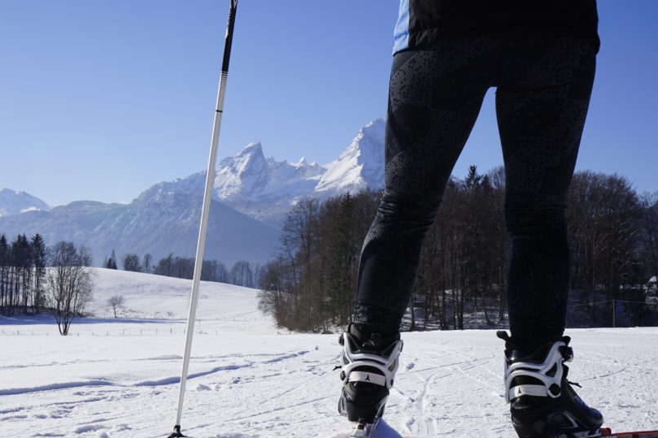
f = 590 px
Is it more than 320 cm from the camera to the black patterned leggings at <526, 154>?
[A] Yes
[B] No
B

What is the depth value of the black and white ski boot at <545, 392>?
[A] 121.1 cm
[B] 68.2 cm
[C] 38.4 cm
A

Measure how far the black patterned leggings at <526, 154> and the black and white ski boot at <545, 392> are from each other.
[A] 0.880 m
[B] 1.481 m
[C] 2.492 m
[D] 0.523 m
D

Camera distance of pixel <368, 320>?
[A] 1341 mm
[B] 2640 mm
A

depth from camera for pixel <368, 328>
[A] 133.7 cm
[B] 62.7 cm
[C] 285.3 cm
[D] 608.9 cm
A

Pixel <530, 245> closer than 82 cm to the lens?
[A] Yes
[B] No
B

